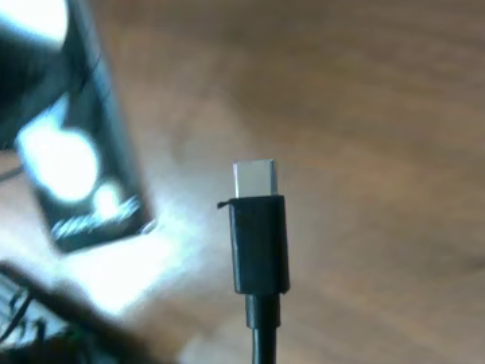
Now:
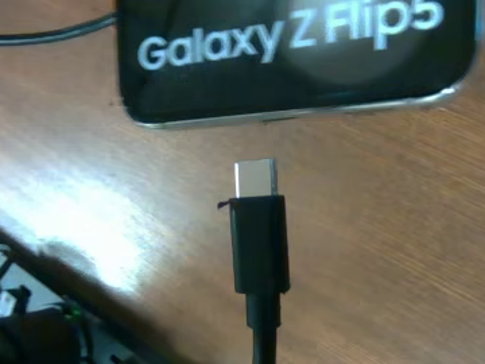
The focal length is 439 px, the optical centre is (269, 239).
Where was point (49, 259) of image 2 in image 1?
[59, 294]
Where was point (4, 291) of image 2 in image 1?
[29, 321]
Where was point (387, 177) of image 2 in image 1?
hidden
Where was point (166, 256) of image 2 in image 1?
[135, 283]
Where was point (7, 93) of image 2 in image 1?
[15, 168]
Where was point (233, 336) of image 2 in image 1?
[188, 341]
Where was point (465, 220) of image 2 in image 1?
[332, 233]
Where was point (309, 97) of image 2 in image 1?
moved
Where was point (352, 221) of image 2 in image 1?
hidden
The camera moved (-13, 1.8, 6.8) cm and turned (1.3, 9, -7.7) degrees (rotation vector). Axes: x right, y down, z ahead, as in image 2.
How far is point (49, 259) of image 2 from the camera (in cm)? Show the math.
In image 1: (59, 294)
Lens distortion: small
With the camera's turn undone = (59, 294) rotated by (-1.3, -9, 7.7) degrees = (-41, 273)
Disparity in x = -41 − 49 = -90 px
Pixels from centre = -41 − 269 = -310 px
Depth = (focal length × move right − pixels from centre × move ahead) / disparity = (439 × (-13) − (-310) × 6.8) / (-90) = (-5707 − (-2108)) / (-90) = -3599 / (-90) = 40.0 cm
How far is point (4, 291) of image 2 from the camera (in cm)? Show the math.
In image 1: (29, 321)
Lens distortion: small
With the camera's turn undone = (29, 321) rotated by (-1.3, -9, 7.7) degrees = (-82, 299)
Disparity in x = -82 − 4 = -86 px
Pixels from centre = -82 − 269 = -351 px
Depth = (focal length × move right − pixels from centre × move ahead) / disparity = (439 × (-13) − (-351) × 6.8) / (-86) = (-5707 − (-2386.8)) / (-86) = -3320.2 / (-86) = 38.6 cm
